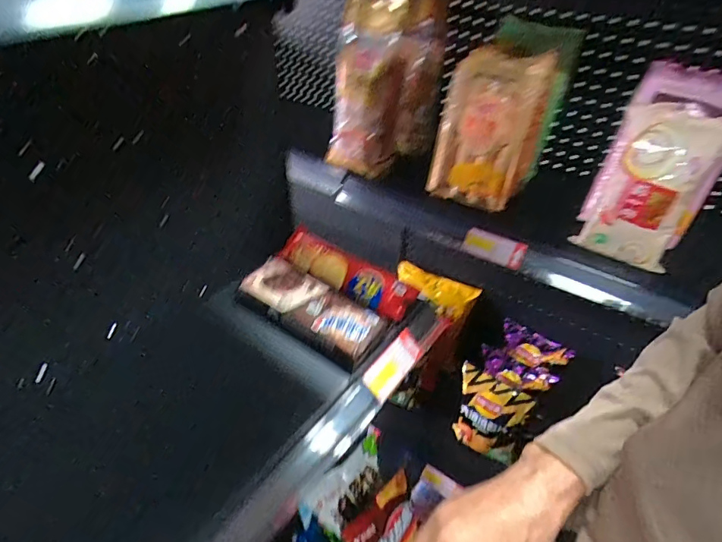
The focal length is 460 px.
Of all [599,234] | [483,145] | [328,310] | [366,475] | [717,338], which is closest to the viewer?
[717,338]

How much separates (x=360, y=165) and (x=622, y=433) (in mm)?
581

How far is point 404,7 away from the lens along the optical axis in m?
0.67

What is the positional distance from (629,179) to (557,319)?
0.49m

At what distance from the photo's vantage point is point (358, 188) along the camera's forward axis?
0.83m

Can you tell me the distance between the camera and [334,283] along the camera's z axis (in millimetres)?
650

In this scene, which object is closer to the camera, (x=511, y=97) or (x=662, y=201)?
(x=662, y=201)

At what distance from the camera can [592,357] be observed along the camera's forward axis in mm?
1021

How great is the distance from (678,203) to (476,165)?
0.889 feet

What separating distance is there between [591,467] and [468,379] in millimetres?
657

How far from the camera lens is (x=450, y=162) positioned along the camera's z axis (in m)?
0.73

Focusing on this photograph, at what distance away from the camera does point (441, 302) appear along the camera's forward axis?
3.733 feet

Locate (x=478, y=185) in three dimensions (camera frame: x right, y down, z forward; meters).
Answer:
(0.183, -0.132, 0.712)

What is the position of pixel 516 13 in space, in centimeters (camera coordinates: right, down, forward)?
(23.4, -38.6, 68.8)

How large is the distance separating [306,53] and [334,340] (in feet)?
2.35

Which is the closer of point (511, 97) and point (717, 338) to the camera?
point (717, 338)

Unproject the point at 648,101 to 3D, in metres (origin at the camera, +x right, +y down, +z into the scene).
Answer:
(0.375, -0.221, 0.599)

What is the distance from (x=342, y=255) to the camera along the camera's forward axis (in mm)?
638

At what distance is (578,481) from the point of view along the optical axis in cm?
34.2

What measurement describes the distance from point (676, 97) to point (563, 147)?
213 millimetres

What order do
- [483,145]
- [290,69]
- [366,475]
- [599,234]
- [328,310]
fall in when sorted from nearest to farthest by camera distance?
[328,310]
[599,234]
[483,145]
[366,475]
[290,69]

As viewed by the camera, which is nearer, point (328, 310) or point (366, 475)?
point (328, 310)

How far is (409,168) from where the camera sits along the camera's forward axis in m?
0.88
